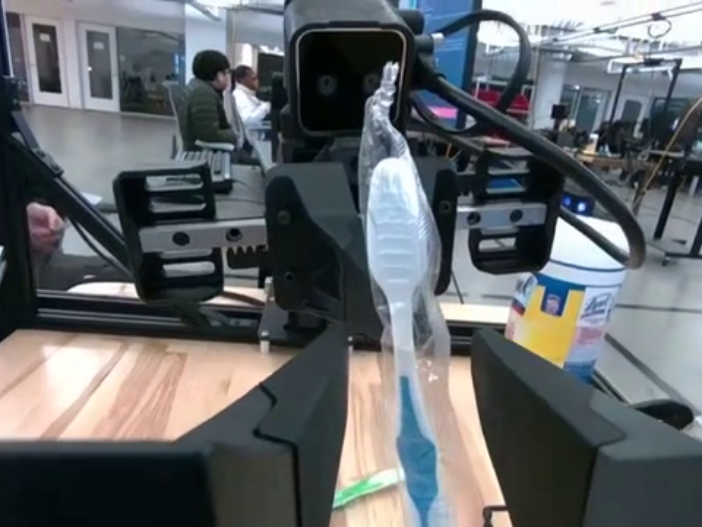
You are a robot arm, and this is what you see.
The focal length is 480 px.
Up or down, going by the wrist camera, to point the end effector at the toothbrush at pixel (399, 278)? up
